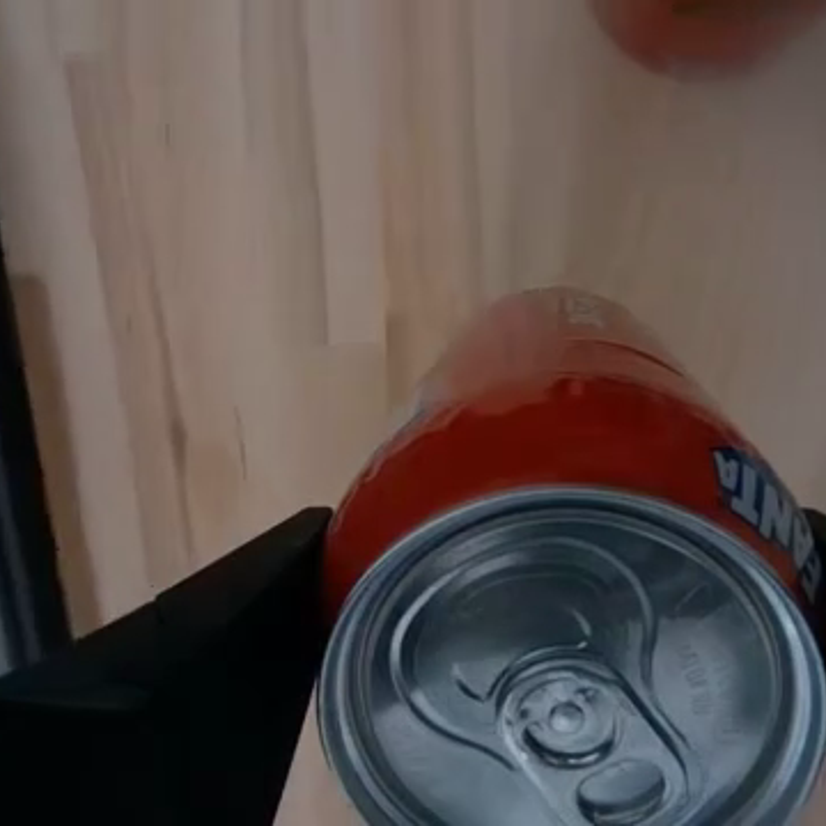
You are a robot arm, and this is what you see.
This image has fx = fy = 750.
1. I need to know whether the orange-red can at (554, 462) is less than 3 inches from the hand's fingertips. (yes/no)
yes
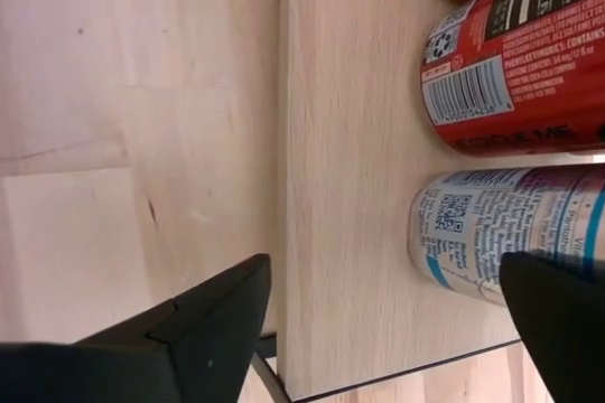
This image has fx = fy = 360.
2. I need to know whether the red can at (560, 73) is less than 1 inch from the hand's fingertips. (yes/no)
no
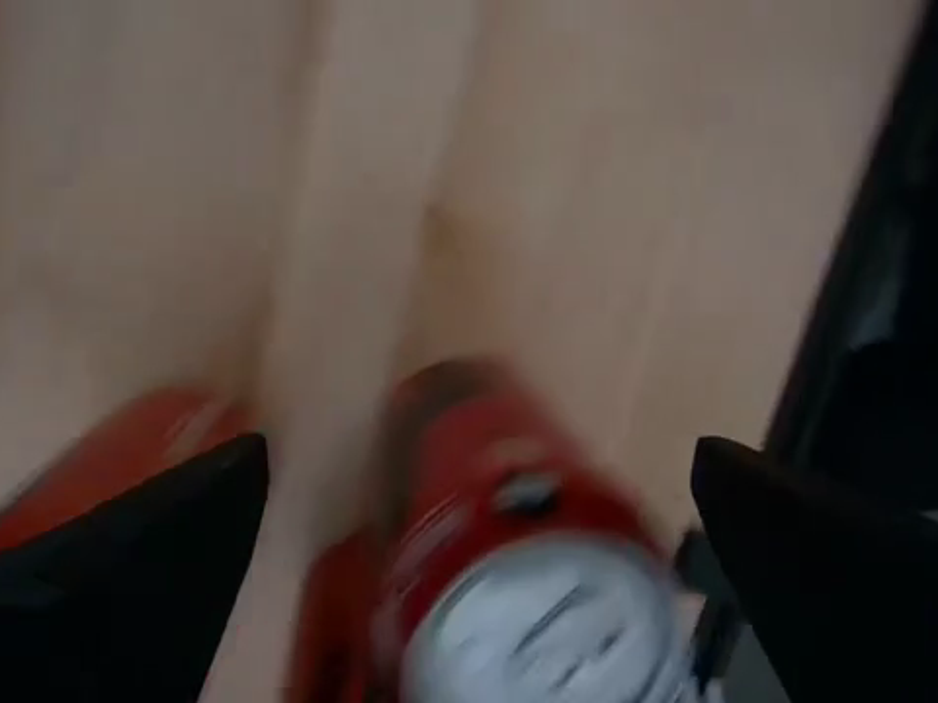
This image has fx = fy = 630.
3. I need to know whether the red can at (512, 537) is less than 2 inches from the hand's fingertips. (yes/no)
yes
